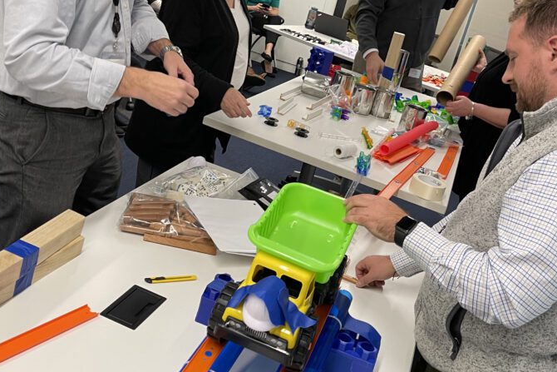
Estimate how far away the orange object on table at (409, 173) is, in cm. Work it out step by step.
Opposite edges: (430, 147), (383, 197)
Actual size ≈ 26.0 cm
Size in pixels = √((430 − 383)² + (197 − 147)²) = 69 px
Focal length ≈ 620 px
Distance = focal length × actual size ÷ size in pixels = 620 × 26.0 ÷ 69 = 233.6 cm
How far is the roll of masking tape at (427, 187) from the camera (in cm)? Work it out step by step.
Opposite edges: (409, 187), (446, 187)
Actual size ≈ 13.1 cm
Size in pixels = 446 − 409 = 37 px
Distance = focal length × actual size ÷ size in pixels = 620 × 13.1 ÷ 37 = 219.5 cm
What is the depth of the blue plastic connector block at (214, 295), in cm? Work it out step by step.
Opposite edges: (225, 273), (196, 322)
Actual size ≈ 11.5 cm
Size in pixels = √((225 − 196)² + (322 − 273)²) = 57 px
Distance = focal length × actual size ÷ size in pixels = 620 × 11.5 ÷ 57 = 125.1 cm
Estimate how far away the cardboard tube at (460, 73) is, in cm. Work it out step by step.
Opposite edges: (483, 37), (441, 103)
Actual size ≈ 42.7 cm
Size in pixels = √((483 − 441)² + (103 − 37)²) = 78 px
Distance = focal length × actual size ÷ size in pixels = 620 × 42.7 ÷ 78 = 339.4 cm
